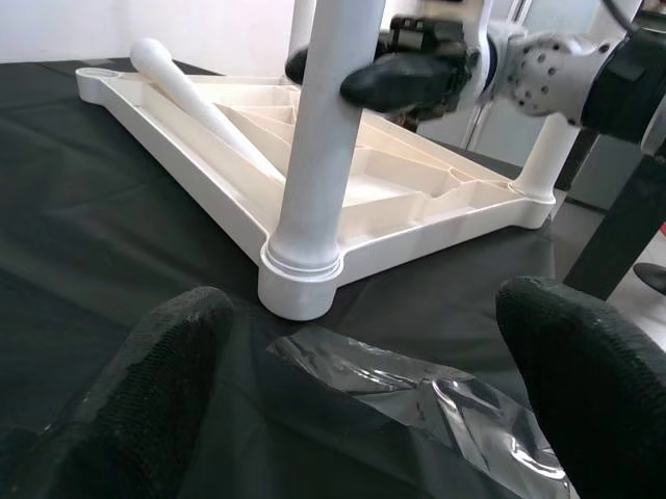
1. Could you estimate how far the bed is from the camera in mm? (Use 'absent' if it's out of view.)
absent
2. Give a pixel on the loose leg, and its distance along the optical axis in mm. (Use 'absent' if it's out of view.)
(197,95), 468 millimetres
